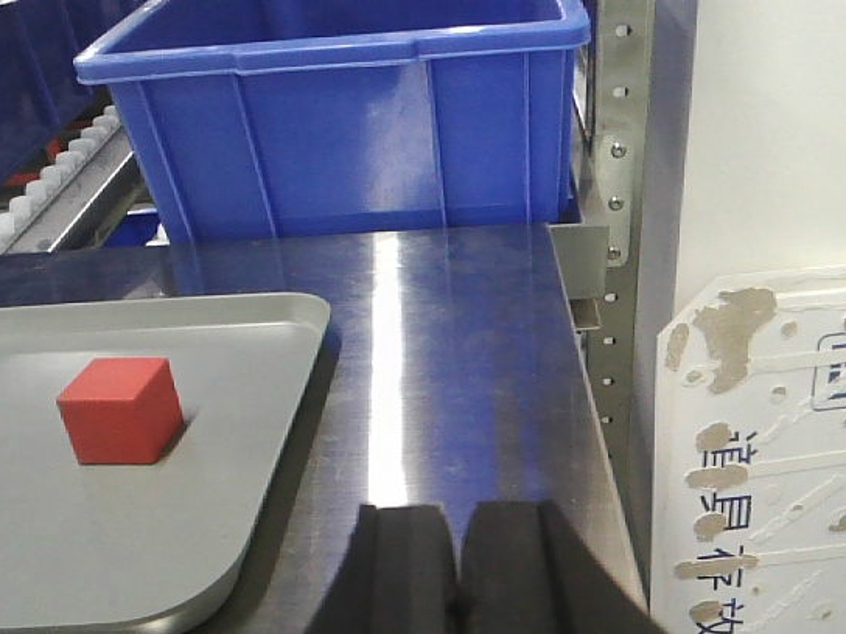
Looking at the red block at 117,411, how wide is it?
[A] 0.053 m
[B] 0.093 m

A

